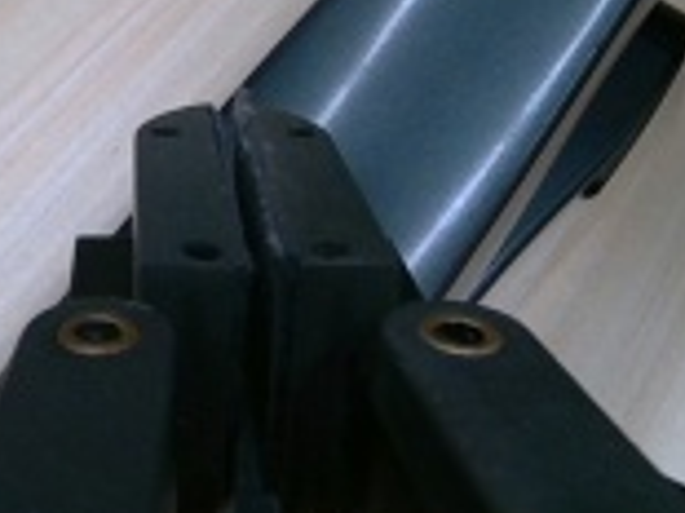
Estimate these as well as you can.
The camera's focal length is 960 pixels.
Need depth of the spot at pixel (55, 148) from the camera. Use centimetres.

21.4 cm or so.

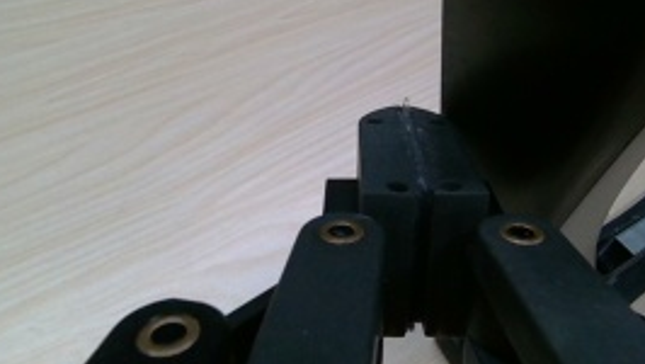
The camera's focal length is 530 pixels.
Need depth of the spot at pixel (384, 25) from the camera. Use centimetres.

42.0 cm or so.

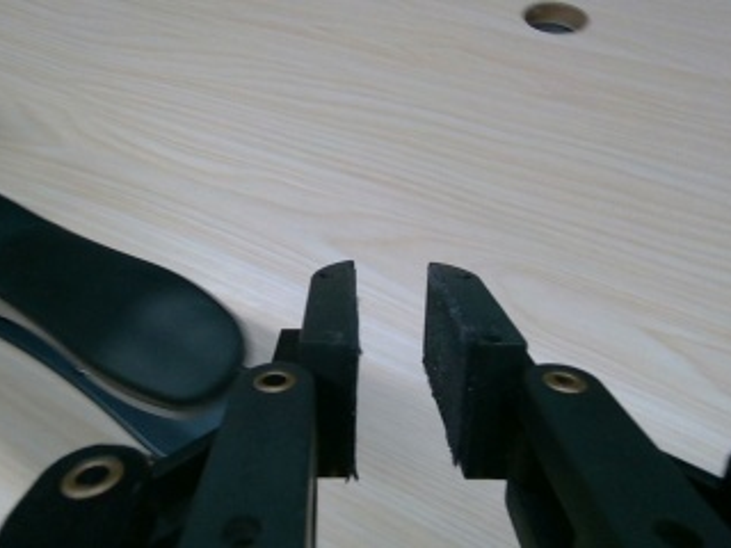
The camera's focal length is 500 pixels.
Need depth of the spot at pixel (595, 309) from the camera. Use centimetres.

23.8 cm or so.

